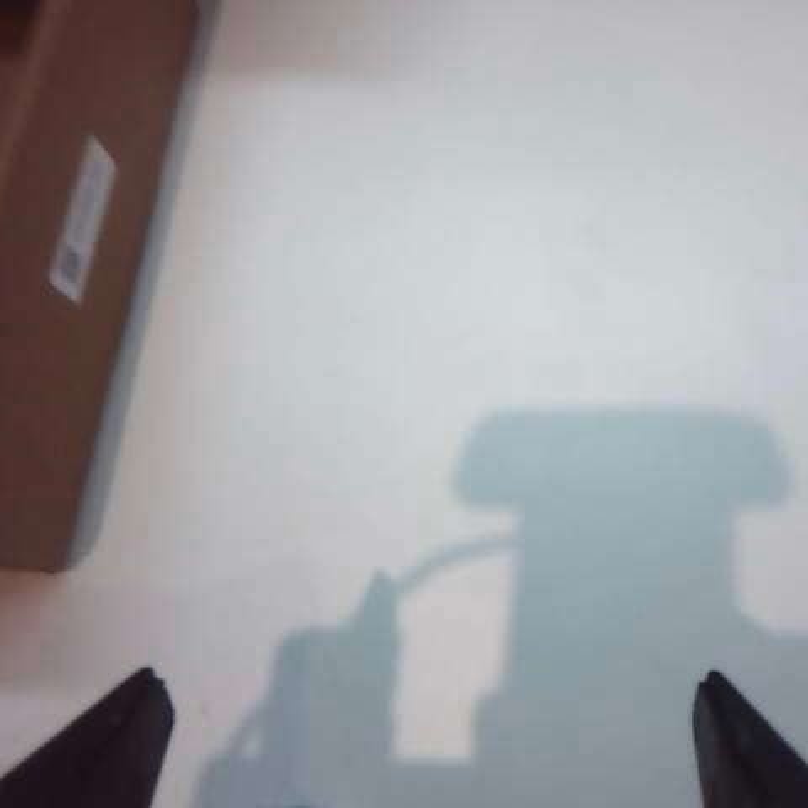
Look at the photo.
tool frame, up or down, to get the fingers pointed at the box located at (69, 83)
up
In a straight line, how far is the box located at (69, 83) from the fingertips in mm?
about 179 millimeters
